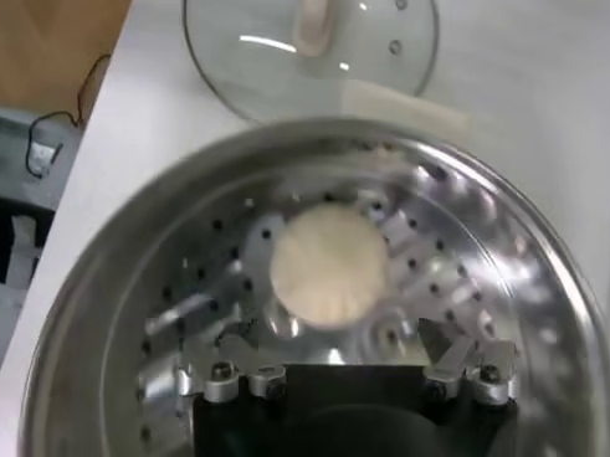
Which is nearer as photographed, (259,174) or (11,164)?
(259,174)

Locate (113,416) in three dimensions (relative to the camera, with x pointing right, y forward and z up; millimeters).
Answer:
(-117, 254, -115)

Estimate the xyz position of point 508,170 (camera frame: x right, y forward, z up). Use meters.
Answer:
(0.230, 0.454, 0.065)

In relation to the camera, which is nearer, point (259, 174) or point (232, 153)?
point (232, 153)

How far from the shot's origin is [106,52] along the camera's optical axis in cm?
117.1

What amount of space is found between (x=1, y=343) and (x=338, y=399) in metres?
0.994

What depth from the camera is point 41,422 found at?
193 mm

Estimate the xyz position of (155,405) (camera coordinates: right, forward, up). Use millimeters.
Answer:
(-93, 259, -111)

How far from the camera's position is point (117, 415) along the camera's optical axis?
0.835ft

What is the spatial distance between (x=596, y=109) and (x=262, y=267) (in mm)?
455

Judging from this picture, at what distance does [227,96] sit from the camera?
445mm

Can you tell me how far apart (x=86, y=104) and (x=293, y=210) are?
1.097 metres

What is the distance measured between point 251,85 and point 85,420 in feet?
1.133

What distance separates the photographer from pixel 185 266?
0.886ft

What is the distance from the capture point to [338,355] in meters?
0.272

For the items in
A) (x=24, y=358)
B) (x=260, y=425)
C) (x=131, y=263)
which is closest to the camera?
(x=260, y=425)

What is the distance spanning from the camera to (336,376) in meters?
0.159

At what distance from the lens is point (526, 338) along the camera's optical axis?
258mm

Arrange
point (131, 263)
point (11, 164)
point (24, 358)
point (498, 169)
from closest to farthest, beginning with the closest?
point (131, 263), point (24, 358), point (498, 169), point (11, 164)

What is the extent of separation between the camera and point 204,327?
26.6 centimetres

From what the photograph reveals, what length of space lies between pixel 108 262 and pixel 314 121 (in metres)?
0.129

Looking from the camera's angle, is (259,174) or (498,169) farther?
(498,169)

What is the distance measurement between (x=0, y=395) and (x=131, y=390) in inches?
9.11
